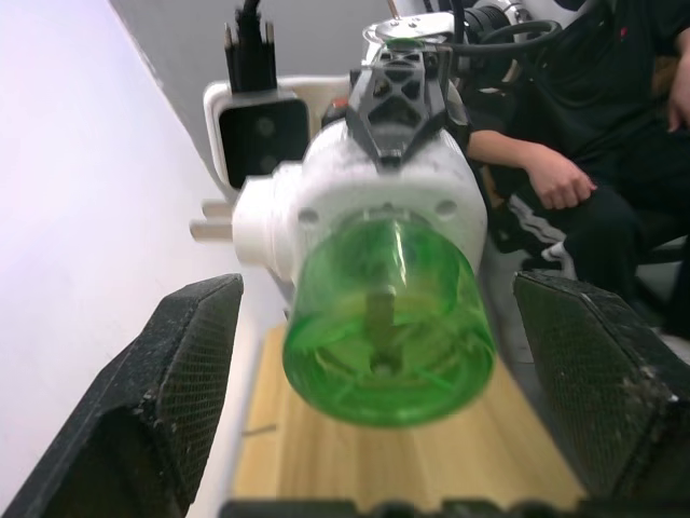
Give the 3D distance separating the seated person seen at (581,162) and the surface at (358,288). -> About 105.5 centimetres.
The surface at (470,378) or the seated person seen at (581,162): which one is farther away from the camera? -> The seated person seen at (581,162).
how far away is the surface at (369,172) from the camera in this shot -> About 10.8 centimetres.
Say the depth of the surface at (358,288). -> About 9.0 centimetres.
Give the depth of the surface at (57,226) relative to the camera. -> About 35.9 centimetres.
